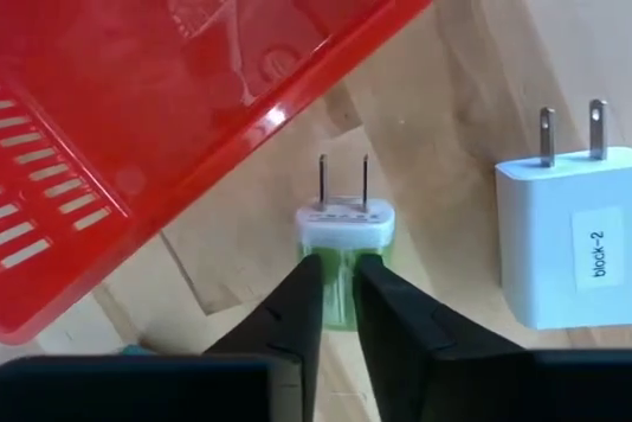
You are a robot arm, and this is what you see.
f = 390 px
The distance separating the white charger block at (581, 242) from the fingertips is 0.064 m.
